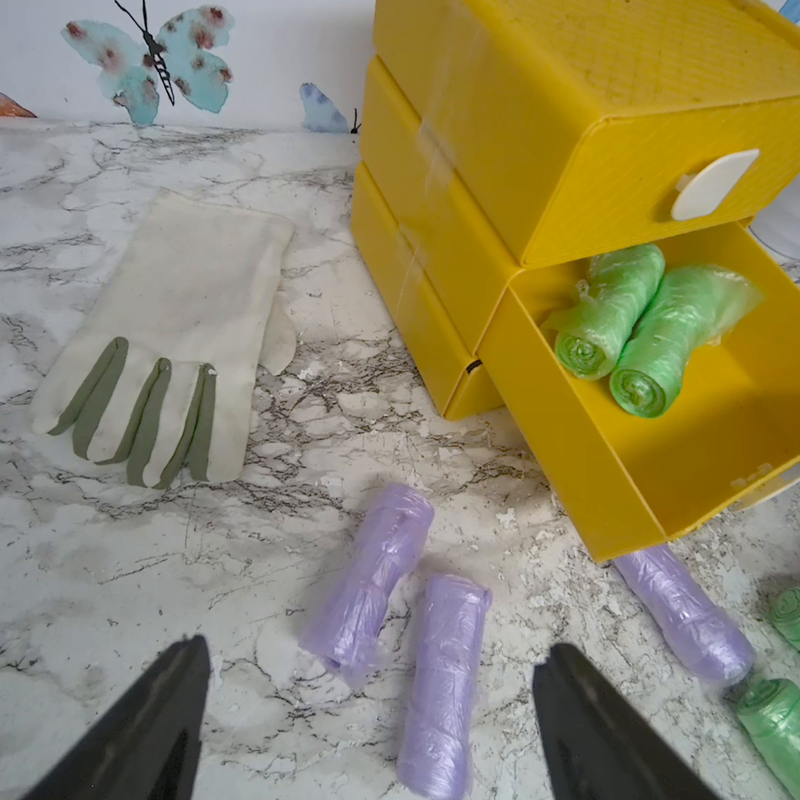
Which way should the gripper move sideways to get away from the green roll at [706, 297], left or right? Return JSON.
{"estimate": "left"}

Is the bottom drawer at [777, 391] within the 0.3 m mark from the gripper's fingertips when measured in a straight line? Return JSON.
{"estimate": false}

